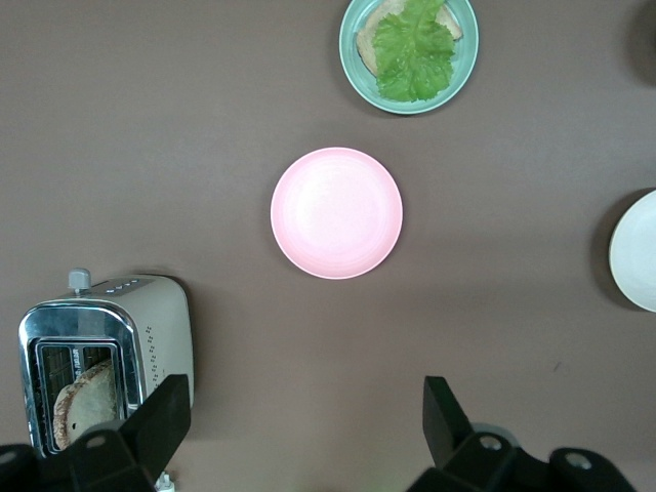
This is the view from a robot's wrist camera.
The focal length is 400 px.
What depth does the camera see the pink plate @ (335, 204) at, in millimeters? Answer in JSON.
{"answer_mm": 620}

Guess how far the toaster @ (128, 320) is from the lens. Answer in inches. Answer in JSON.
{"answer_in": 19.0}

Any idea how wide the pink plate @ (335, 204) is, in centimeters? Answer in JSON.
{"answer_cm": 20.1}

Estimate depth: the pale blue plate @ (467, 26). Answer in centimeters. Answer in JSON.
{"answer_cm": 56.3}

